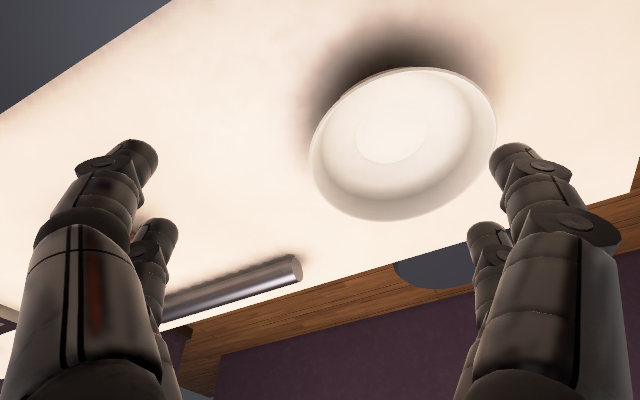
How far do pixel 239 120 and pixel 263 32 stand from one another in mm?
86

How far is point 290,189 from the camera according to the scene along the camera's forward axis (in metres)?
0.378

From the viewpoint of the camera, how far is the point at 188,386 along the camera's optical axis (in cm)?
355.9

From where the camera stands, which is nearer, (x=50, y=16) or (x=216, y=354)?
(x=50, y=16)

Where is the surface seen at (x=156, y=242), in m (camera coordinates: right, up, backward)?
(-0.065, -0.017, -0.127)

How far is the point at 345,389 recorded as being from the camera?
7.557 feet

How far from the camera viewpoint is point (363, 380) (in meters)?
2.289

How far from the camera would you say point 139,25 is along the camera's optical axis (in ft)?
0.825

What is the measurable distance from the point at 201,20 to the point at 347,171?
0.624ft

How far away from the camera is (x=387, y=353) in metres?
2.336

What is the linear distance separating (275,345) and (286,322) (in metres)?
0.377

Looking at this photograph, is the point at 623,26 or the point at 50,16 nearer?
the point at 50,16

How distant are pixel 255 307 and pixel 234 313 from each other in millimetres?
190

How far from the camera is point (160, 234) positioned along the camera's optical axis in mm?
134

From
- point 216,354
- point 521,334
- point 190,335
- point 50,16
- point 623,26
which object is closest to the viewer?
point 521,334

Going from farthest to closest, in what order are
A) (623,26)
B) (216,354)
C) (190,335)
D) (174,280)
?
(216,354) > (190,335) > (174,280) > (623,26)

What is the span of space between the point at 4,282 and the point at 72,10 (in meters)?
0.483

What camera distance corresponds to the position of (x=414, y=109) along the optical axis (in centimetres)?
30.5

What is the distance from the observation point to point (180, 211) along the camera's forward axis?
39.6cm

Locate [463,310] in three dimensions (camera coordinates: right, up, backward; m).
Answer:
(1.041, -0.802, -2.297)

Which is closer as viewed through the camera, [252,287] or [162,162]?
[162,162]

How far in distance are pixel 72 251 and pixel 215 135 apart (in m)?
0.278

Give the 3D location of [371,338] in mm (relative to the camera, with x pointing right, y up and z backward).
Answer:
(400, -1076, -2460)
